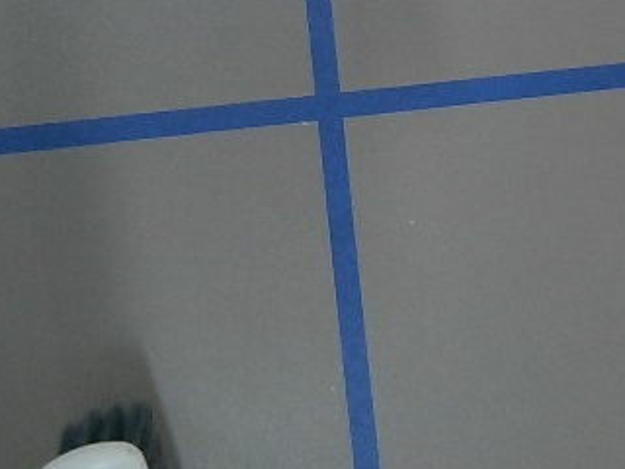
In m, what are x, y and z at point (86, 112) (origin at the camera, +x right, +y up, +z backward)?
(-0.086, 0.046, -0.339)

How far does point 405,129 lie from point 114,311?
0.432 ft

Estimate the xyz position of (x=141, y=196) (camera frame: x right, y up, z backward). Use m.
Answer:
(-0.065, 0.015, -0.343)

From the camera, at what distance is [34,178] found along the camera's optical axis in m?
0.34

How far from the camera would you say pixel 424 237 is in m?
0.35

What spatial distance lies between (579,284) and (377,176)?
0.09 m

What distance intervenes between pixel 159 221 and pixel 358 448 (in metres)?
0.12

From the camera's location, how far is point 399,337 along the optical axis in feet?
1.17

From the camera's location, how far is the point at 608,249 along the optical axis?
359 mm

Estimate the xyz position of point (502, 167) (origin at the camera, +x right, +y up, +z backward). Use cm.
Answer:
(7.4, 2.6, -35.4)

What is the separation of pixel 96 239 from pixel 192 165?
0.05m

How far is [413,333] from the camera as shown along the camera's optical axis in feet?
1.17

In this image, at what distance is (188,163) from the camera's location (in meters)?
0.34

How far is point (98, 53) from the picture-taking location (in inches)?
13.29

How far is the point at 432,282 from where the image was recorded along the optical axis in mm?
355

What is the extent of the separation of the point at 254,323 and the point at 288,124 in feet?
0.26

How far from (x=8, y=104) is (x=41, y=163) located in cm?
2.6

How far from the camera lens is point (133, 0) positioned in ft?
1.11
